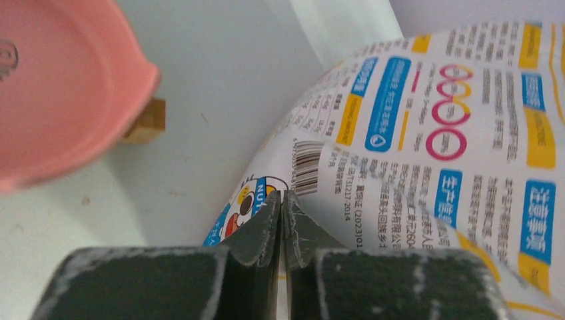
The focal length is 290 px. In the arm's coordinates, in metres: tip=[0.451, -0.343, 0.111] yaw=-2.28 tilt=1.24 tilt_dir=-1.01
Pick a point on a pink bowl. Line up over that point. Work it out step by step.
Pink bowl: pixel (79, 77)
Going straight down, the gripper lands at: (198, 210)
Error right in the image ≈ -0.091 m
Error up in the image ≈ 0.068 m
Image right, in the arm's axes = (cos(yaw), sin(yaw)) = (cos(-2.28), sin(-2.28)) = (-0.651, -0.759)
Image up, in the arm's axes = (-sin(yaw), cos(yaw)) = (0.759, -0.651)
Move = error right * image right + error up * image up = -0.091 * (-0.651, -0.759) + 0.068 * (0.759, -0.651) = (0.111, 0.025) m
Target = tip + move = (0.451, -0.343) + (0.111, 0.025) = (0.562, -0.318) m
Length of the move = sqrt(0.111^2 + 0.025^2) = 0.114 m
Lined up already (within 0.02 m)? 0.114 >= 0.02, so no
